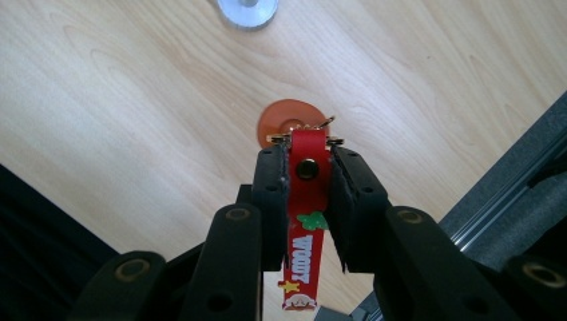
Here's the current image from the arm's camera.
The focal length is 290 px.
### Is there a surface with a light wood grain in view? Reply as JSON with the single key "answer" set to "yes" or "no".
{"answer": "yes"}

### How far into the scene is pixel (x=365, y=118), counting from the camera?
12.7 in.

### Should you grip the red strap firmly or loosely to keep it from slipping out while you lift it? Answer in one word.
Firmly

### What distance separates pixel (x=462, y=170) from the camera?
13.9 in.

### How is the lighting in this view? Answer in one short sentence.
The wooden surface is evenly lit, while your gripper and the bottom corners look dark.

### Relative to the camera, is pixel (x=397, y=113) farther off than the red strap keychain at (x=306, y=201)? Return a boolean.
True

